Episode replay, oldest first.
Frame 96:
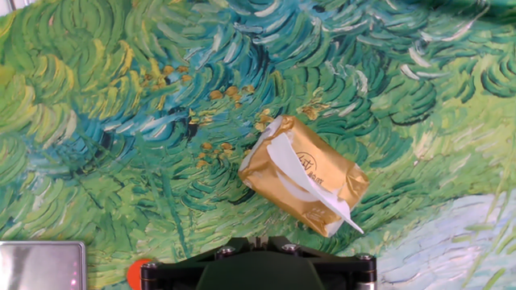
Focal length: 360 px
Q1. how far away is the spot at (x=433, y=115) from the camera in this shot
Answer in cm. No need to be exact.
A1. 47

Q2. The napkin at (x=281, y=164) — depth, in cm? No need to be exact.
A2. 38

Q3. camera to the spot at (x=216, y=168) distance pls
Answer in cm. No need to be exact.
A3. 46

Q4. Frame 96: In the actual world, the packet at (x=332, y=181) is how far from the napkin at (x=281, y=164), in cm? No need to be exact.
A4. 7

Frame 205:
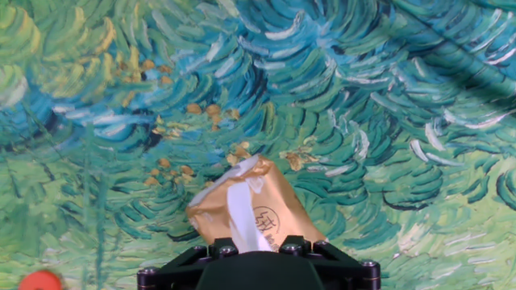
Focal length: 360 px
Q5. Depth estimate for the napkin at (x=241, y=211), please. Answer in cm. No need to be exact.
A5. 31

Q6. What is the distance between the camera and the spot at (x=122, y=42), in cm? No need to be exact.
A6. 39

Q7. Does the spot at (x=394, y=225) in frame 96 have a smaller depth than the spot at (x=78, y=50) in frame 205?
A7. nope

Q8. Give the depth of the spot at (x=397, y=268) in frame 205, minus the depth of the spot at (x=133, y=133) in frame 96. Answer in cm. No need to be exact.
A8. -6

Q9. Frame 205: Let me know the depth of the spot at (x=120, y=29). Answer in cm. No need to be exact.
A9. 39

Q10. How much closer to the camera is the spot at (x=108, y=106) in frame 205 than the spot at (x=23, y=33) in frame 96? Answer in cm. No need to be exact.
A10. 6

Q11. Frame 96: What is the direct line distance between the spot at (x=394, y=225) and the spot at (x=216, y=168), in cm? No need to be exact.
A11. 24

